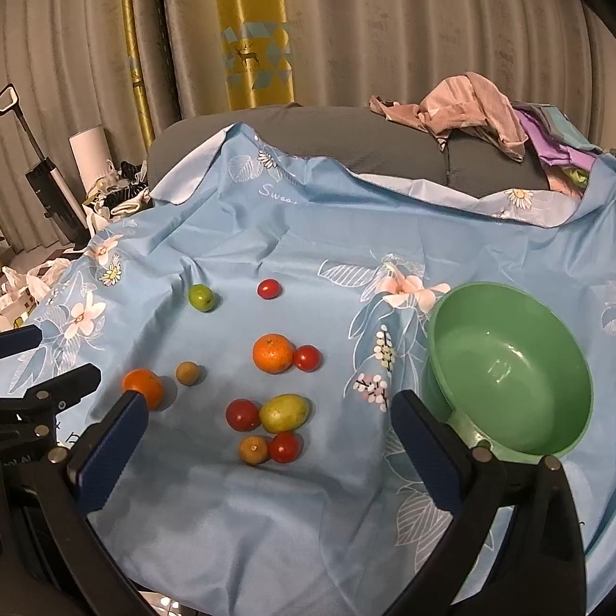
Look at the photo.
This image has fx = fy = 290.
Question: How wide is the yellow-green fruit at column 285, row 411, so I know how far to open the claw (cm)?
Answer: roughly 4.4 cm

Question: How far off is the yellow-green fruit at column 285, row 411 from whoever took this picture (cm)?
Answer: roughly 23.8 cm

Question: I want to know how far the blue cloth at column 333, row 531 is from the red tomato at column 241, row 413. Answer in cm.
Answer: roughly 13.0 cm

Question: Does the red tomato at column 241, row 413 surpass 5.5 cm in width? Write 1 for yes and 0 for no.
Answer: 0

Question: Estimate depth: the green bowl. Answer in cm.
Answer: roughly 24.8 cm

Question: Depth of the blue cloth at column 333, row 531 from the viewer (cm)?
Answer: roughly 16.2 cm

